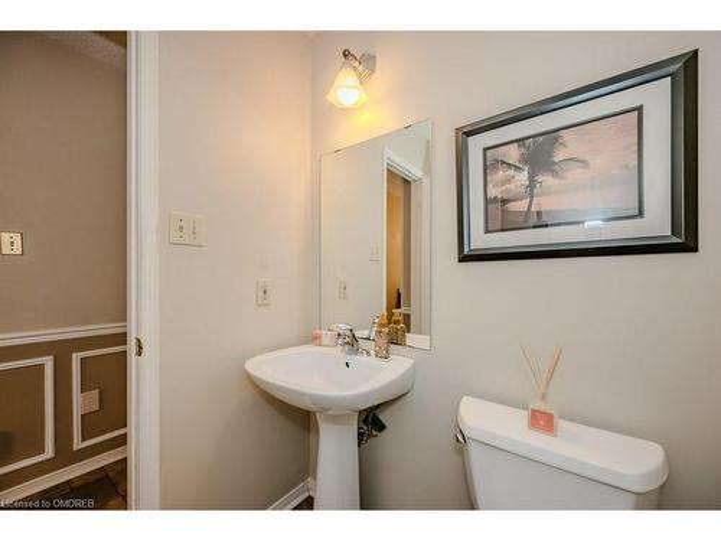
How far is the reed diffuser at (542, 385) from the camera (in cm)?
81.6
